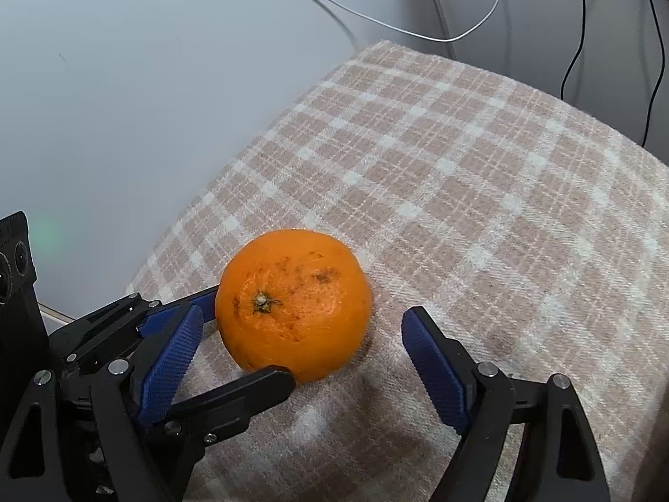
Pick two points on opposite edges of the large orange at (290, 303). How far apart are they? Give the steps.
Actual span ≈ 6.7 cm
Edges: (218, 286), (369, 322)
Apparent span = sqrt((369 - 218)^2 + (322 - 286)^2) = 155 px
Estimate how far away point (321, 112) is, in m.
0.240
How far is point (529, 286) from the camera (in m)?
0.106
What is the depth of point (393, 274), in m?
0.145
